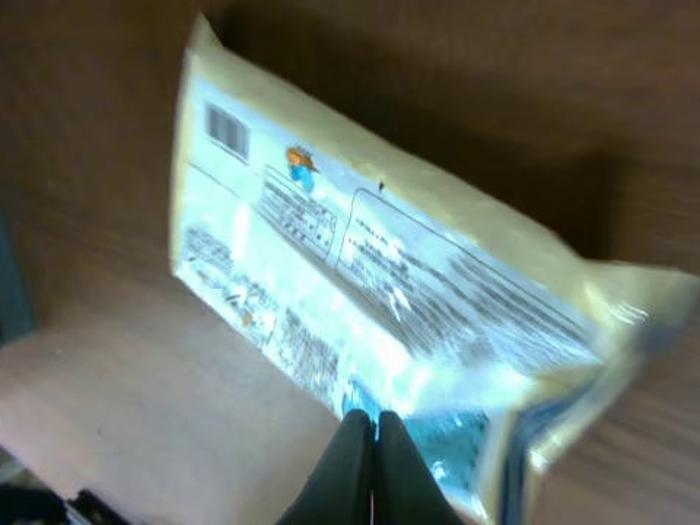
Is the point at <255, 254> or the point at <330, 222> the nearer one?
[A] the point at <330, 222> [B] the point at <255, 254>
Answer: A
Is the point at <433, 423> or the point at <330, 420> the nearer one?
[A] the point at <330, 420> [B] the point at <433, 423>
Answer: B
Is the point at <509, 244> or the point at <333, 414> the nearer one?
[A] the point at <333, 414> [B] the point at <509, 244>
Answer: B
Find the depth of the point at <516, 113>.
[A] 6.2 inches [B] 11.5 inches [C] 3.3 inches
Answer: A
